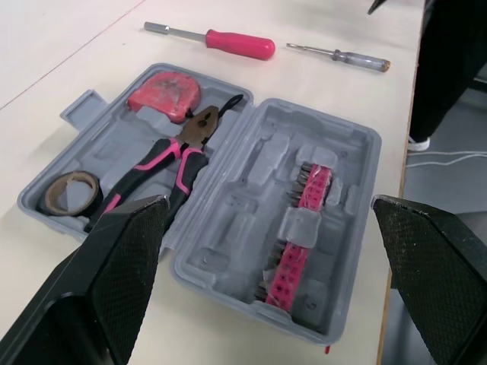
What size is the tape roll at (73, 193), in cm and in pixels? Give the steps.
Real size ≈ 4.4 cm
Endpoints: (45, 192), (102, 195)
Size in the image = sqrt((102 - 45)^2 + (195 - 192)^2) = 57 px
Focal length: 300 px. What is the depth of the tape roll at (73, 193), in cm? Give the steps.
Distance = focal length * real size / size in the image = 300 * 4.4 / 57 = 23.2 cm
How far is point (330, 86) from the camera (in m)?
0.35
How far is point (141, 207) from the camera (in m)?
0.08
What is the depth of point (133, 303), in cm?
7.2
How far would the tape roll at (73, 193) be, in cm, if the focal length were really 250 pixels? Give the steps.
Distance = focal length * real size / size in the image = 250 * 4.4 / 57 = 19.3 cm
